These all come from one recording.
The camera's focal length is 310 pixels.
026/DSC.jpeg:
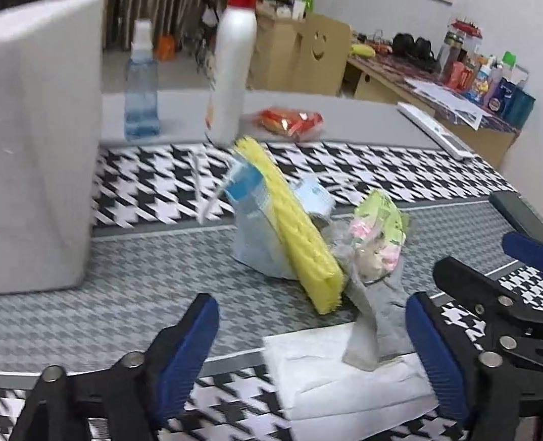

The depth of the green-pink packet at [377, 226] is 8.5 inches.
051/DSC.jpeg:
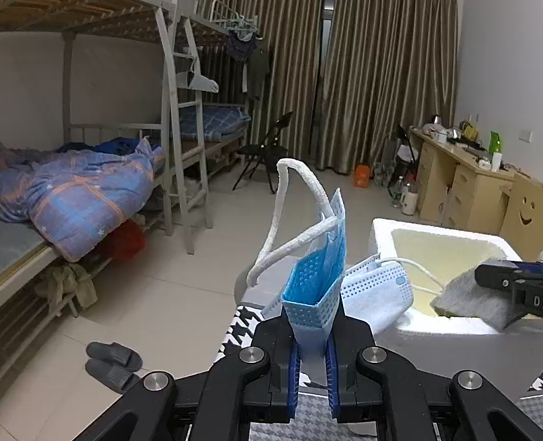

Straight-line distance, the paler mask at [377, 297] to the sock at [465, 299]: 3.9 inches.
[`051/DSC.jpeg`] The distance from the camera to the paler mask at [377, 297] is 6.7 inches.
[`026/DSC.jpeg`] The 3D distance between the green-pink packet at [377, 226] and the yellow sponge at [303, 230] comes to 3.3 inches.
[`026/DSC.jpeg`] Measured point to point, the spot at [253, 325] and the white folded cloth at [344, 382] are 2.6 inches apart.
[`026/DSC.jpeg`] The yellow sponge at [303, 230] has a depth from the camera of 6.2 inches.
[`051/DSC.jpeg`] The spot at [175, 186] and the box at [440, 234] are 77.2 inches apart.
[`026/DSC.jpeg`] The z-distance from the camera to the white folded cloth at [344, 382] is 6.2 inches.
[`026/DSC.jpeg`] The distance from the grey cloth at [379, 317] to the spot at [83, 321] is 7.4 inches.
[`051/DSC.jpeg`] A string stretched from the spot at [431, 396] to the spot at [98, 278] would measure 73.7 inches.
